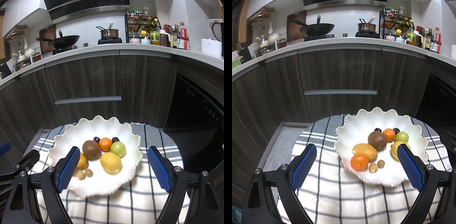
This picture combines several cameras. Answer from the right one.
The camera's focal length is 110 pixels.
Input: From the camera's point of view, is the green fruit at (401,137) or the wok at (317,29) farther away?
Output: wok
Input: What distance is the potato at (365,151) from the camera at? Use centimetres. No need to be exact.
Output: 29
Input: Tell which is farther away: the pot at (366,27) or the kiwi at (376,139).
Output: pot
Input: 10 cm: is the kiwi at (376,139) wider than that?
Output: no
